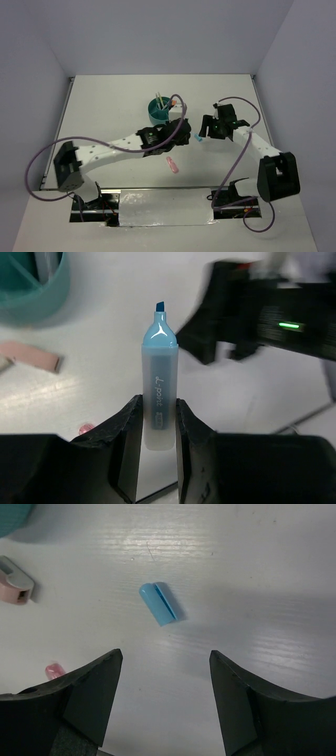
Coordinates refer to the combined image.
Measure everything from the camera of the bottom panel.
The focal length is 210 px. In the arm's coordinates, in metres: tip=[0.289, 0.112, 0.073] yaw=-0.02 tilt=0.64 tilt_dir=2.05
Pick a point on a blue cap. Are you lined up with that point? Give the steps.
Blue cap: pixel (159, 603)
Spot straight below the gripper: (186, 631)
Gap right in the image ≈ -0.020 m
Gap up in the image ≈ 0.030 m
Image right, in the arm's axes = (cos(yaw), sin(yaw)) = (cos(-0.02), sin(-0.02)) = (1.000, -0.020)
Image up, in the arm's axes = (-sin(yaw), cos(yaw)) = (0.020, 1.000)
Move = gap right × image right + gap up × image up = -0.020 × (1.000, -0.020) + 0.030 × (0.020, 1.000) = (-0.019, 0.030) m
Target = tip + move = (0.289, 0.112) + (-0.019, 0.030) = (0.270, 0.142) m
Distance to move = √((-0.019)² + 0.030²) = 0.036 m
Lined up (within 0.02 m)? 0.036 ≥ 0.02, so no
